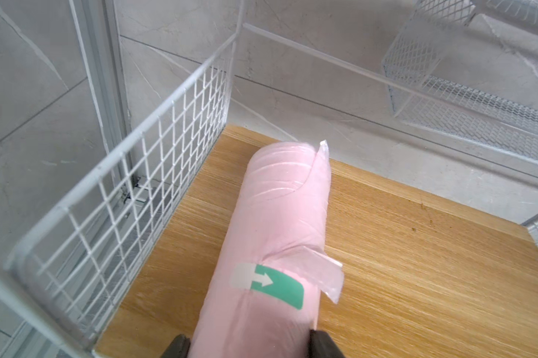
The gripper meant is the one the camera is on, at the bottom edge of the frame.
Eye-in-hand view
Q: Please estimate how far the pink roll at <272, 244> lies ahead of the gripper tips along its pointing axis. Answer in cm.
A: About 2.2 cm along the axis.
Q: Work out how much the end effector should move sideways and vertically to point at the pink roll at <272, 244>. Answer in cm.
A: Translate 0.9 cm to the right and 3.1 cm up.
